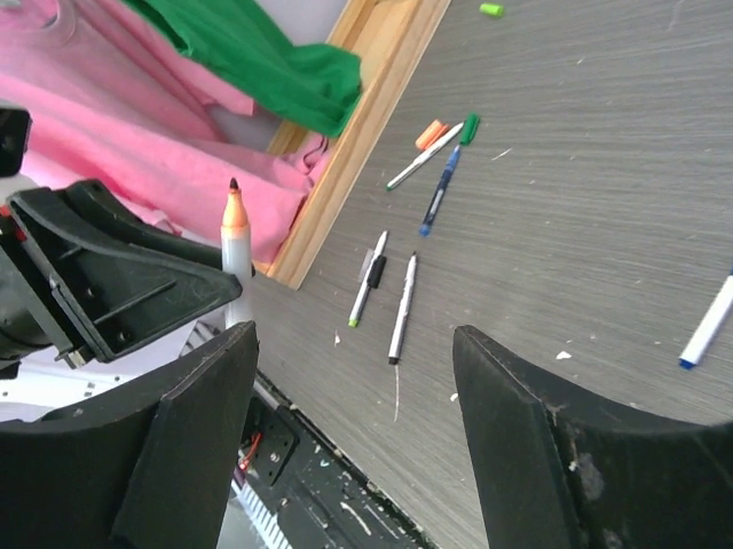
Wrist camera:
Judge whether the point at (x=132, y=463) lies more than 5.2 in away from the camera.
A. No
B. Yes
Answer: A. No
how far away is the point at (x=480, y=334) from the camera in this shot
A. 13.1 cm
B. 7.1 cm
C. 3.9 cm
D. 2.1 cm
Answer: A. 13.1 cm
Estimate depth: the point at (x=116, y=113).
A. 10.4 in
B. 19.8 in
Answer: B. 19.8 in
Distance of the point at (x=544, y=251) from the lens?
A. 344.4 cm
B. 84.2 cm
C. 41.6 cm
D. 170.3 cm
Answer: C. 41.6 cm
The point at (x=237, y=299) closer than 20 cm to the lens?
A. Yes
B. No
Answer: B. No
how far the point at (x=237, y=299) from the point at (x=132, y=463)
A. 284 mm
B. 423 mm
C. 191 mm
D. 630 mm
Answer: C. 191 mm
